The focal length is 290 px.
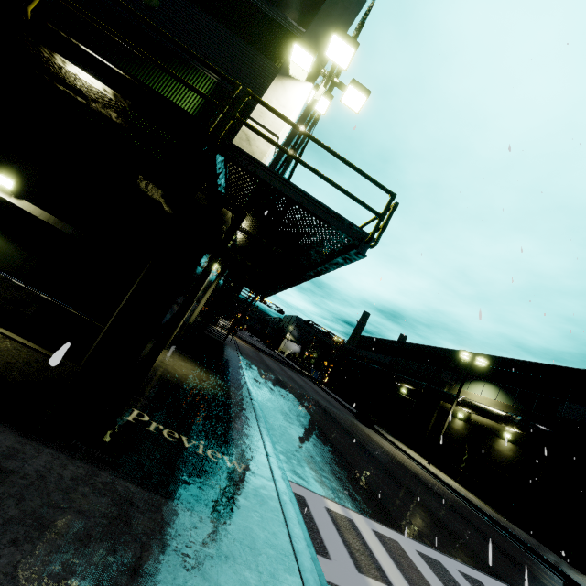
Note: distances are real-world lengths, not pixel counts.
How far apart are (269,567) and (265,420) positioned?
756 cm

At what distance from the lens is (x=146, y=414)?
20.0 feet

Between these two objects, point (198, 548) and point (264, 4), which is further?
point (264, 4)

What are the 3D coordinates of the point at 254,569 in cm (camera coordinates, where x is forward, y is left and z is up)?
(369, 49, -348)

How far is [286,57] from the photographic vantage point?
27.8 feet

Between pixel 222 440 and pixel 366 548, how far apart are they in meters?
3.84

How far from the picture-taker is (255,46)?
8305 mm

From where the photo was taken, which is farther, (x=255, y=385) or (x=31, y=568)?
(x=255, y=385)

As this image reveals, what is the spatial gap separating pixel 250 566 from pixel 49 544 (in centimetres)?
228

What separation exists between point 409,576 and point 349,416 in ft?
81.1

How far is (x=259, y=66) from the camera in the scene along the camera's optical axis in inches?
326

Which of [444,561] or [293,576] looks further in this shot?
[444,561]

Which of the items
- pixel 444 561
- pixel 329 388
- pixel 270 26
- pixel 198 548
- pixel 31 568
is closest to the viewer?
pixel 31 568

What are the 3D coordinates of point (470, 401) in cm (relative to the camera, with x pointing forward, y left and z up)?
(2441, -1476, -904)

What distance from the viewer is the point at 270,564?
3.92m

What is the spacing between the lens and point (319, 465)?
9.82 meters

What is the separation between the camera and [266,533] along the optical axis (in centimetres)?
450

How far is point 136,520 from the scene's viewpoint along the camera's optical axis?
344 centimetres

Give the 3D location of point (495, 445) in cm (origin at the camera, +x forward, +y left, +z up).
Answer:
(2217, -1535, -1154)

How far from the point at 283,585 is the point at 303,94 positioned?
10.4 m

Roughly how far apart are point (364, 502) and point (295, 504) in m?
3.78

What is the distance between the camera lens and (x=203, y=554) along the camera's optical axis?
3494 millimetres

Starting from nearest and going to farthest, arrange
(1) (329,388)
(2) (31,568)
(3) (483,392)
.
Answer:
(2) (31,568)
(3) (483,392)
(1) (329,388)
